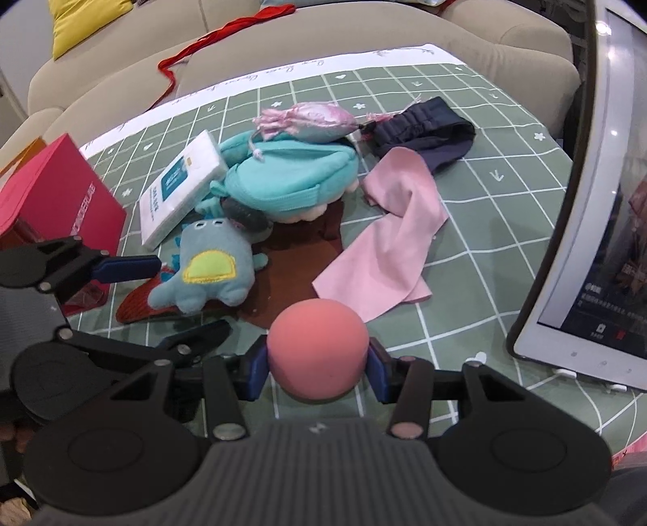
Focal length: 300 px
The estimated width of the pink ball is five centimetres.
